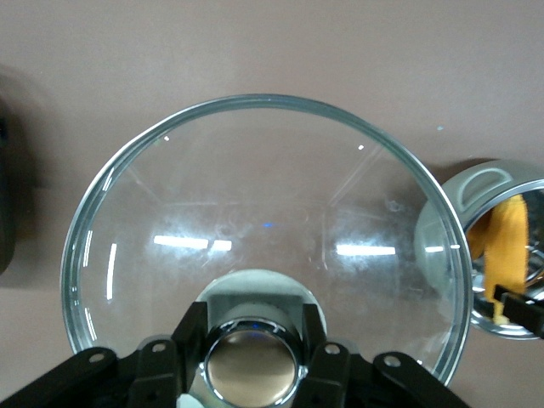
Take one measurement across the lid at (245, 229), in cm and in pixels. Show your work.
Actual span ≈ 21.5 cm
Edges: (75, 215), (465, 247)
Apparent span = √((465 − 75)² + (247 − 215)²) = 391 px
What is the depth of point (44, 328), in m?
0.670
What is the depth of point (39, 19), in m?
0.501
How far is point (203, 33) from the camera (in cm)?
49.5
